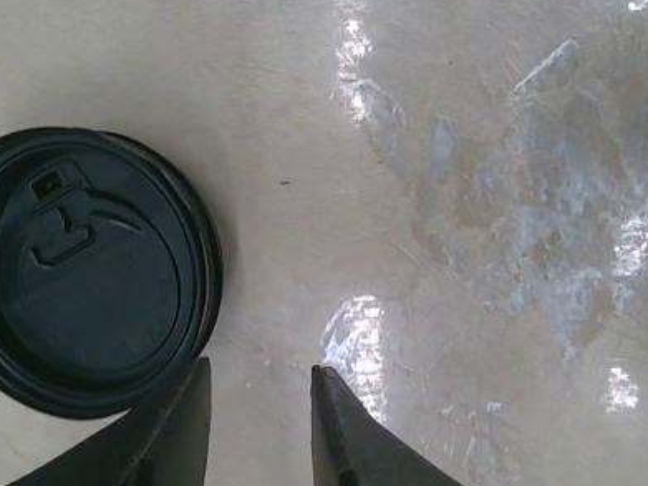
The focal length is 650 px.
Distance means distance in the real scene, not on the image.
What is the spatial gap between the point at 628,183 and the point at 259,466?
6.44 inches

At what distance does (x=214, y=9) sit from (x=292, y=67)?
0.031 meters

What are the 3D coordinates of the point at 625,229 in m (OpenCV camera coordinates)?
(0.096, -0.004, 0.209)

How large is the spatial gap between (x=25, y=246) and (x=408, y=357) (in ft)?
0.444

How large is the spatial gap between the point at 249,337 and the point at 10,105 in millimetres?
117

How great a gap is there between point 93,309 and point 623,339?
177mm

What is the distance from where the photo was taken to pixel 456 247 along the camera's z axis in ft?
0.709

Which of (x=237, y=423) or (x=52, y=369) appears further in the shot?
(x=237, y=423)

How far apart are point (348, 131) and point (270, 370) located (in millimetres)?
90

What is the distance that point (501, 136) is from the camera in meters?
0.206

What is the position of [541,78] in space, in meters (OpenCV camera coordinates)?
(0.066, -0.050, 0.201)

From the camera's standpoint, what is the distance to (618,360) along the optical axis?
218mm

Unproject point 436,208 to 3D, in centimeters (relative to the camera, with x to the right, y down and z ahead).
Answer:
(3.7, -1.1, 21.4)

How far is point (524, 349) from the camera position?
0.221m

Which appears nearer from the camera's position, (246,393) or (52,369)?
(52,369)

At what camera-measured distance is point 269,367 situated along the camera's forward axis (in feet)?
0.767

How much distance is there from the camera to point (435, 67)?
204 mm

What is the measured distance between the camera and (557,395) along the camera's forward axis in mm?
224

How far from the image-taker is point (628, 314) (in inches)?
8.45

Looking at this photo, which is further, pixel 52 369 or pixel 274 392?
pixel 274 392

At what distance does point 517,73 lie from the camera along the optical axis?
0.202 m
